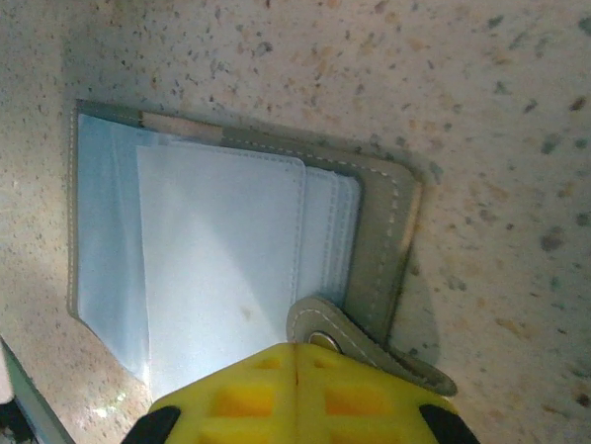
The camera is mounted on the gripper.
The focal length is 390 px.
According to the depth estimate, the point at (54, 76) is 19.0cm from the camera.
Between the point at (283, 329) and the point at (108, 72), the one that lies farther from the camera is the point at (108, 72).
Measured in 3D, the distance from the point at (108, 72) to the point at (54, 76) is 5.7cm.
